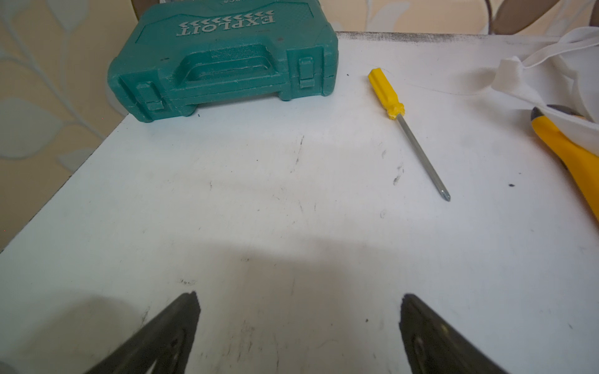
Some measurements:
real distance the yellow screwdriver at (405, 129) to the green tool case at (223, 62) ... 21 cm
real distance the surface at (254, 309) to the surface at (197, 153) ... 15 cm
real distance the surface at (178, 122) to the surface at (520, 171) ... 34 cm
real distance the surface at (153, 144) to the surface at (136, 246) ... 11 cm
